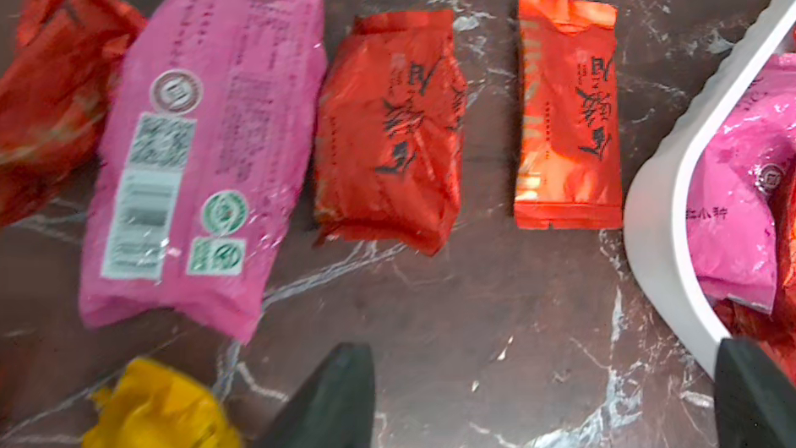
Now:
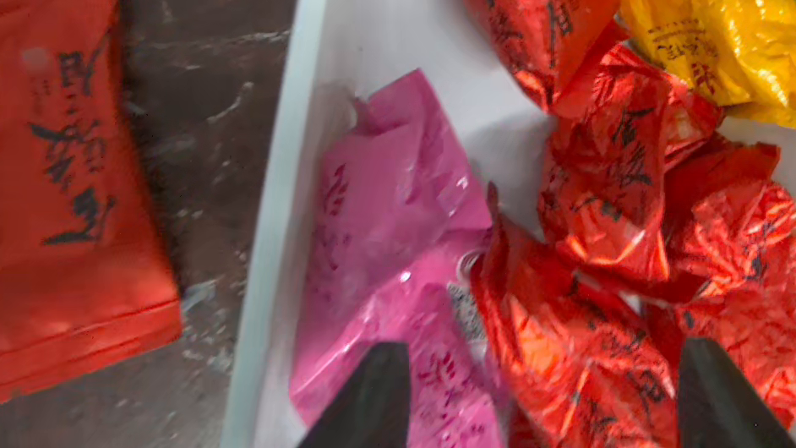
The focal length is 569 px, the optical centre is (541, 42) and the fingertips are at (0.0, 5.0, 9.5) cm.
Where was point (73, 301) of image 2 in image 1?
[587, 185]
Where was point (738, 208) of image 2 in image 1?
out of view
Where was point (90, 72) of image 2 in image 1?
[607, 69]
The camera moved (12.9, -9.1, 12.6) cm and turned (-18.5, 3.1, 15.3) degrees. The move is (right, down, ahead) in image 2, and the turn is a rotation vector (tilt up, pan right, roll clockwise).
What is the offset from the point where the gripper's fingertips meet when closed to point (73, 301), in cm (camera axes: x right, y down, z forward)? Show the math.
Same point in image 1: (587, 185)
Lens distortion: small
Corrected for the turn = (587, 185) rotated by (18.5, -3.1, -15.3) degrees = (566, -12)
Parallax in x = 566 - 73 = 493 px
Pixels from centre = 566 - 541 = 25 px
Depth = (focal length * move right - pixels from centre * move ahead) / parallax = (569 * 12.9 - 25 * 12.6) / 493 = (7340.1 - 315) / 493 = 7025.1 / 493 = 14.2 cm
Right of the camera ≈ -11.7 cm
Down from the camera ≈ 6.1 cm
From the fingertips = (right, down, depth) - fingertips = (-11.7, 6.1, 14.2) - (0.0, 5.0, 9.5) = (-11.7, 1.1, 4.7) cm
Between the fingers? no
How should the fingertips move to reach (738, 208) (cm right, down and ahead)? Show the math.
Same point in image 1: out of view, so can't triangulate
Depth by eye ≈ 16.8 cm
Right of the camera ≈ 5.8 cm
Down from the camera ≈ 4.6 cm
From the fingertips = (right, down, depth) - fingertips = (5.8, 4.6, 16.8) - (0.0, 5.0, 9.5) = (5.8, -0.4, 7.3) cm
Between the fingers? no
